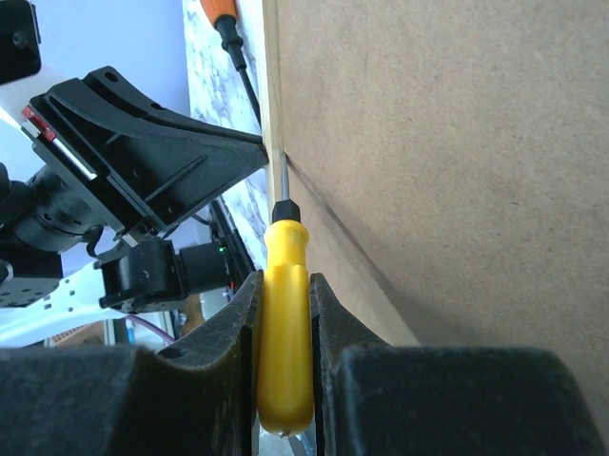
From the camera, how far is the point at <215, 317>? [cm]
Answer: 10
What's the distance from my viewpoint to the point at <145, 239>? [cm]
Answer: 44
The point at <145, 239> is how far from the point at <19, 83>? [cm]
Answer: 24
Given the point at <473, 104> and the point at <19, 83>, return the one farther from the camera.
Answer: point at <19, 83>
